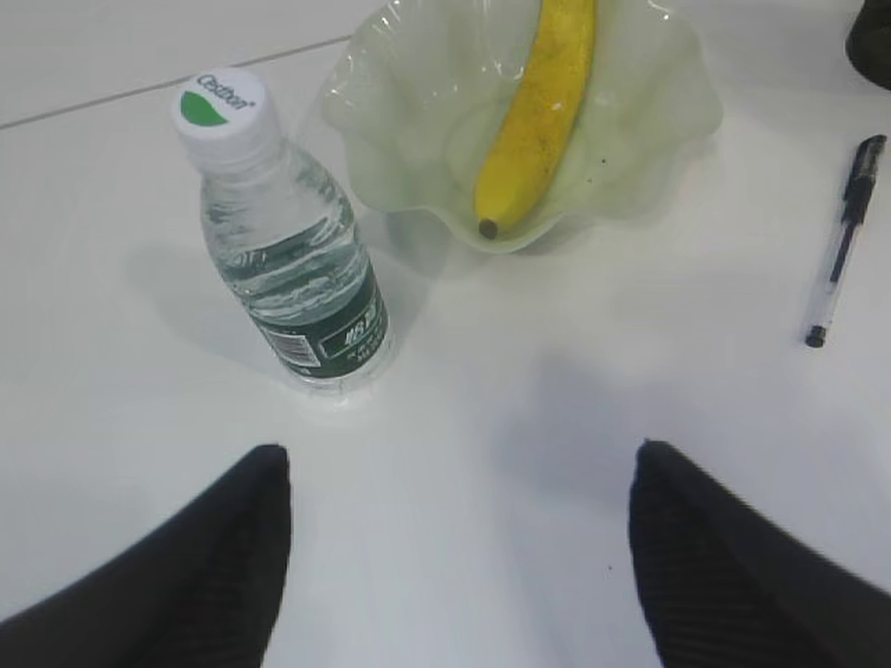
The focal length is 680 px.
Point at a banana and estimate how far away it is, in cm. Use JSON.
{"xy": [524, 156], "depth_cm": 37.5}
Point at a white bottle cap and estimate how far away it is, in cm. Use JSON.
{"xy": [227, 124], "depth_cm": 20.9}
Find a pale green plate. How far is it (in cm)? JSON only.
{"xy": [422, 84], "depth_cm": 43.9}
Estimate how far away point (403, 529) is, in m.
0.316
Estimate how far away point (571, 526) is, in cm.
31.0
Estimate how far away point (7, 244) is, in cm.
42.3
